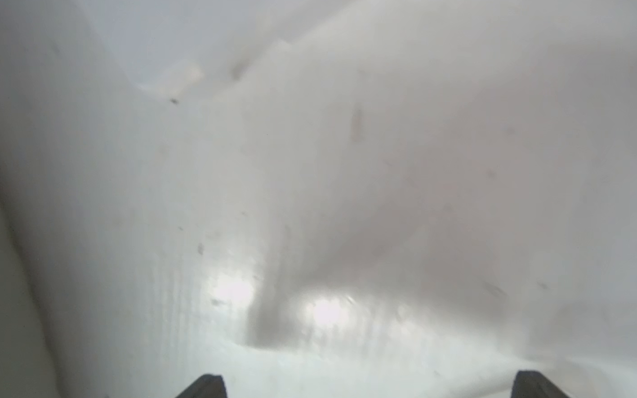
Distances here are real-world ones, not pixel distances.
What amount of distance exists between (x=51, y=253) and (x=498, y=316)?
0.156m

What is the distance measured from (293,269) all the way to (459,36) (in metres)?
0.082

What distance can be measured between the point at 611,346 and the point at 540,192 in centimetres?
6.1

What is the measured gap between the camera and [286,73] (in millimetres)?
86

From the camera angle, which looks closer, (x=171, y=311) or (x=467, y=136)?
(x=467, y=136)

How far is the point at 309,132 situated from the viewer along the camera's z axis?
9.1 centimetres

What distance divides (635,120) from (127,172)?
15.1cm

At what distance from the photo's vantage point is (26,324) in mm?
113

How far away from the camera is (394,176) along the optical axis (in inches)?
3.60

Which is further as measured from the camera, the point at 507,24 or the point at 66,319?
the point at 66,319

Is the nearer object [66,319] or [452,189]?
[452,189]

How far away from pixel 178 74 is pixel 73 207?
0.188 ft

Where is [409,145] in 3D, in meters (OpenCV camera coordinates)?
(0.027, -0.015, 0.089)

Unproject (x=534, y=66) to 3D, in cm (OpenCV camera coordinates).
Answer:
(5.9, -3.4, 8.0)

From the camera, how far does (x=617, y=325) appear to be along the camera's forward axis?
95 mm

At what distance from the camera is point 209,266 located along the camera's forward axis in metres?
0.107

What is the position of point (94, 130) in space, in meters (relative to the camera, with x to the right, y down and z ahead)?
(-0.068, -0.019, 0.097)

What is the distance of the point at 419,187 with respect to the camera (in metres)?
0.092

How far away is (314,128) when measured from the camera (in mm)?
90

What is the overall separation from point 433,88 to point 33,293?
0.502 feet

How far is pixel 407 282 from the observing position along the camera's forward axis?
0.099 m
